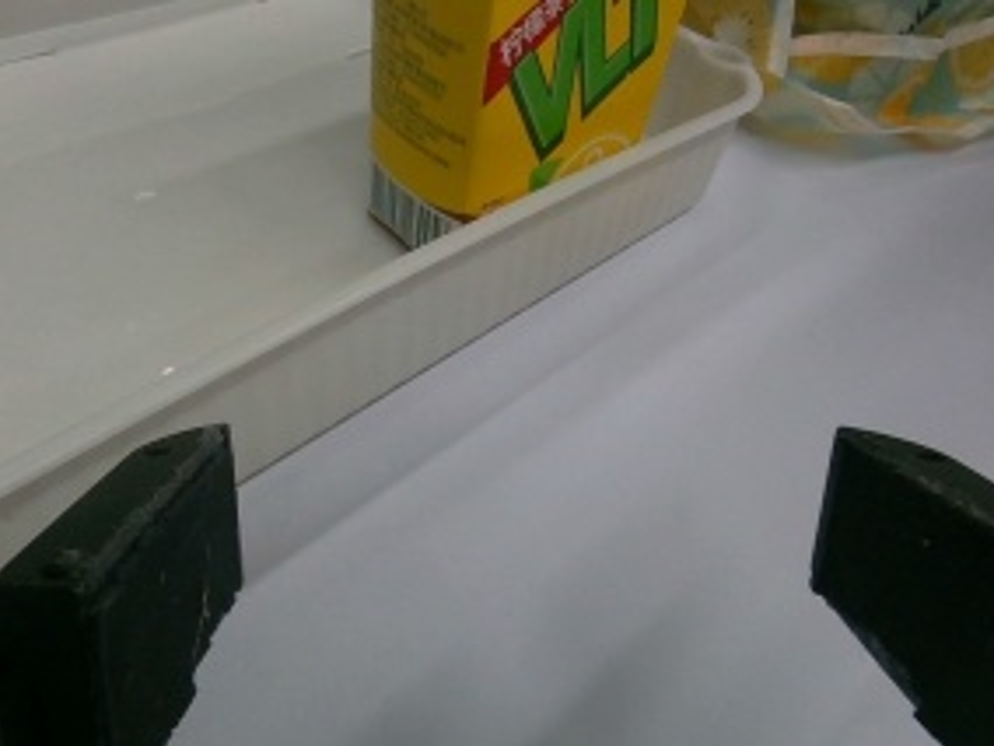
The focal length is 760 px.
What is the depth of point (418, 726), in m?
0.135
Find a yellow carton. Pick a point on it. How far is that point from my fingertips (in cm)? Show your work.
Where the fingertips would meet: pixel (531, 464), depth ≈ 11.2 cm
Yellow carton: pixel (516, 78), depth ≈ 16.7 cm
Ahead = object depth - fingertip depth = 16.7 - 11.2 = 5.5 cm
Right of the fingertips ≈ 0.2 cm
Down from the fingertips ≈ -8.2 cm
Straight-line distance = √(ahead² + right² + down²) = √(5.5² + 0.2² + (-8.2)²) = 9.9 cm
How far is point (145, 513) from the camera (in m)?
0.070
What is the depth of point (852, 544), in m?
0.093
